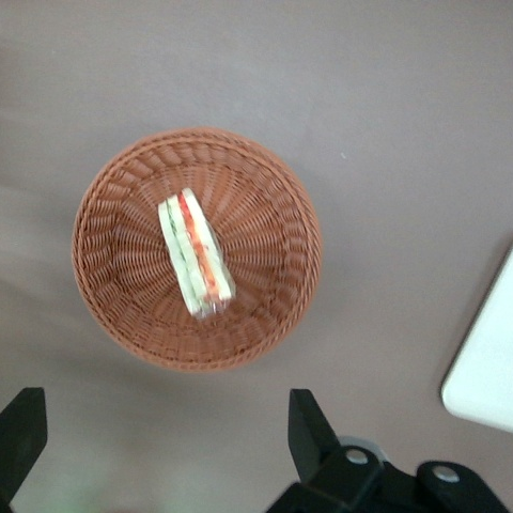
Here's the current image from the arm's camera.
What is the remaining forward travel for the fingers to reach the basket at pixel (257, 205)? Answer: The basket at pixel (257, 205): 0.360 m.
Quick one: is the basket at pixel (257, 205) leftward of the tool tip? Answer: no
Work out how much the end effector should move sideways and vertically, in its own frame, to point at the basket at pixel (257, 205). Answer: Move 0.082 m to the right and 0.063 m up.
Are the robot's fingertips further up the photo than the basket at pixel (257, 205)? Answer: No.
